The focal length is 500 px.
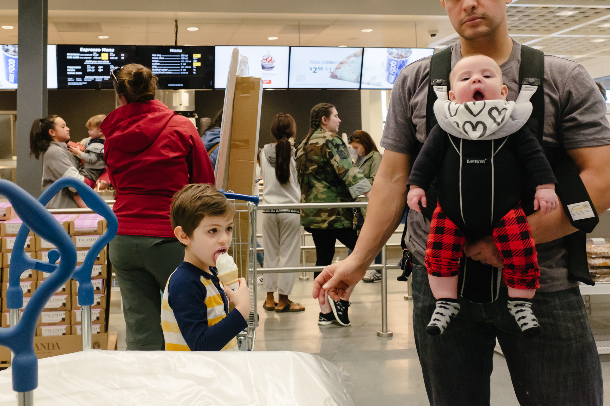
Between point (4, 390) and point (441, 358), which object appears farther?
point (441, 358)

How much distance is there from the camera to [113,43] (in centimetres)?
764

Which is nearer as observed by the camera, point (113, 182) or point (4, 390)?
point (4, 390)

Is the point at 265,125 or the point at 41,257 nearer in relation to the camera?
the point at 41,257

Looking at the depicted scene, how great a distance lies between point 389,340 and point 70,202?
117 inches

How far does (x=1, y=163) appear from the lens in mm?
8211

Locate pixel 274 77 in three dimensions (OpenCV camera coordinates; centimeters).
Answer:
(-42, -172, 685)

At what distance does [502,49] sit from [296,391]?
0.96 meters

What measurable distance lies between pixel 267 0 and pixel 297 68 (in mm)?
1018

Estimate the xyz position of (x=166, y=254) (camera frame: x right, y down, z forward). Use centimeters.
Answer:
(-69, 26, 251)

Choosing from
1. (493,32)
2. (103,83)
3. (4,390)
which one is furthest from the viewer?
(103,83)

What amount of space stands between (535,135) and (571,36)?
956 cm

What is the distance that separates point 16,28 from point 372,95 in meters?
5.61

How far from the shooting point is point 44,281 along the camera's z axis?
741mm

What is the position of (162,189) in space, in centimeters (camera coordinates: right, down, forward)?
(-72, -7, 254)

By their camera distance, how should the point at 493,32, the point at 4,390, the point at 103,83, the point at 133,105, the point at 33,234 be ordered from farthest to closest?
the point at 103,83, the point at 33,234, the point at 133,105, the point at 493,32, the point at 4,390

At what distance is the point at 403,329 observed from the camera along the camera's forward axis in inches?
163

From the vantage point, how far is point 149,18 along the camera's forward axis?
21.8 ft

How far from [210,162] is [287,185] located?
190 cm

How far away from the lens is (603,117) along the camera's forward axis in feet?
3.78

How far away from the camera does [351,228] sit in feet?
14.2

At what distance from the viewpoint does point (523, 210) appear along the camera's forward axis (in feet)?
3.86

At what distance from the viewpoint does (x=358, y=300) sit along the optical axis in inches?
205
